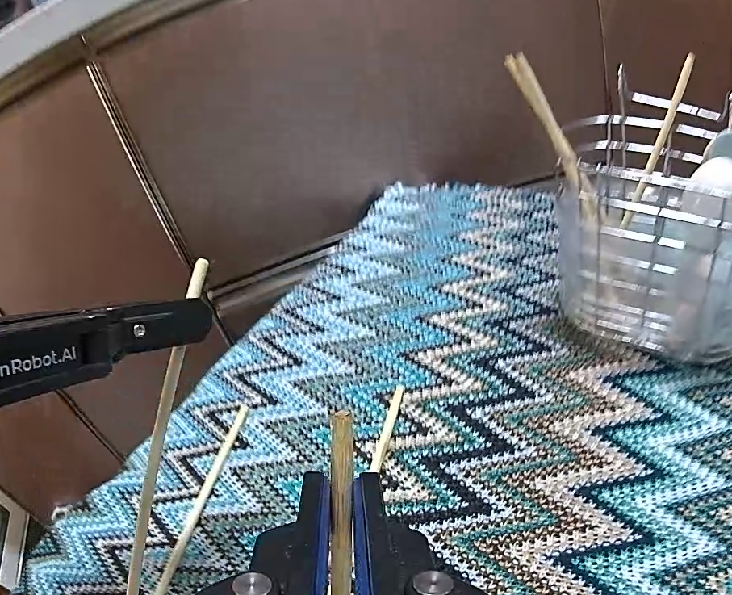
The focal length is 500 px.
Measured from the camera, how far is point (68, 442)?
63.8cm

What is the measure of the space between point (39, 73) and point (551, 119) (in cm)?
45.7

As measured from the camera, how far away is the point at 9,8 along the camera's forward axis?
370 mm

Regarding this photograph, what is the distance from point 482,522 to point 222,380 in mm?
232

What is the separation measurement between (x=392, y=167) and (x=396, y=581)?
517mm

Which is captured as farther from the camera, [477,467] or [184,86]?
[184,86]

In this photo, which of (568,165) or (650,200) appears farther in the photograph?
(568,165)

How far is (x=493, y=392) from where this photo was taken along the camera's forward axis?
308 millimetres

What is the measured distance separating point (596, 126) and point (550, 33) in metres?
0.15

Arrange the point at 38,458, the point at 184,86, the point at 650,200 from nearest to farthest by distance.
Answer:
the point at 650,200 < the point at 184,86 < the point at 38,458

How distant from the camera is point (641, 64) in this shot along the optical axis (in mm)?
544

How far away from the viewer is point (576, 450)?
0.26 meters

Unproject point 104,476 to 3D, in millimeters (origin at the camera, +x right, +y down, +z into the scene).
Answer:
(-429, 284, 695)

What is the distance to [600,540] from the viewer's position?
213mm

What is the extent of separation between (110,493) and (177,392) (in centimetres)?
33.9

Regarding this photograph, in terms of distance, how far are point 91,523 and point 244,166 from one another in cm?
37.6

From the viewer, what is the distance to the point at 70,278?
50.9 centimetres

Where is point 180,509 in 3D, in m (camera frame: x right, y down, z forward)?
(-0.122, 0.137, 0.289)

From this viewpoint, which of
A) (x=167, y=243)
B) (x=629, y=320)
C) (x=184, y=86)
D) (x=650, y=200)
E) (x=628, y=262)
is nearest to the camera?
(x=650, y=200)

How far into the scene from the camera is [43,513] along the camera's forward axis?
70.6cm

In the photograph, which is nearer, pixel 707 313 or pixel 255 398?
pixel 707 313

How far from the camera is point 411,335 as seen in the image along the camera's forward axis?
0.37 meters

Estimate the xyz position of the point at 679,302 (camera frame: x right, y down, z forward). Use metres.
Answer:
(0.192, -0.003, 0.261)
